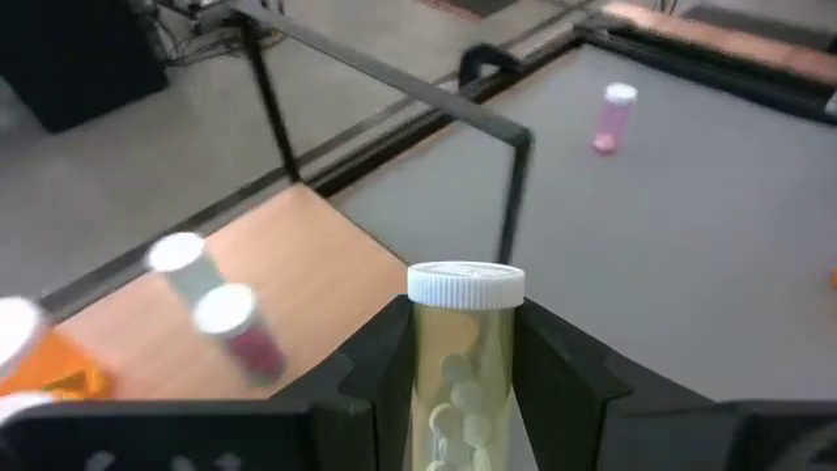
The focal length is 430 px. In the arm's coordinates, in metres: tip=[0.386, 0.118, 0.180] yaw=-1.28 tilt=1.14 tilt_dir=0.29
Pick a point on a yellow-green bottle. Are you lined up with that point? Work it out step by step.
Yellow-green bottle: pixel (463, 360)
Where the gripper would land if lowered vertically: (461, 314)
Gap right in the picture ≈ -0.001 m
Gap up in the picture ≈ -0.017 m
Picture right, in the arm's axes = (cos(yaw), sin(yaw)) = (cos(-1.28), sin(-1.28)) = (0.287, -0.958)
Picture up, in the arm's axes = (-sin(yaw), cos(yaw)) = (0.958, 0.287)
Move = gap right × picture right + gap up × picture up = -0.001 × (0.287, -0.958) + (-0.017) × (0.958, 0.287) = (-0.017, -0.004) m
New position = tip + move = (0.386, 0.118) + (-0.017, -0.004) = (0.369, 0.114) m
Length of the move = √((-0.017)² + (-0.004)²) = 0.017 m
Lined up (within 0.02 m)? 0.017 < 0.02, so yes
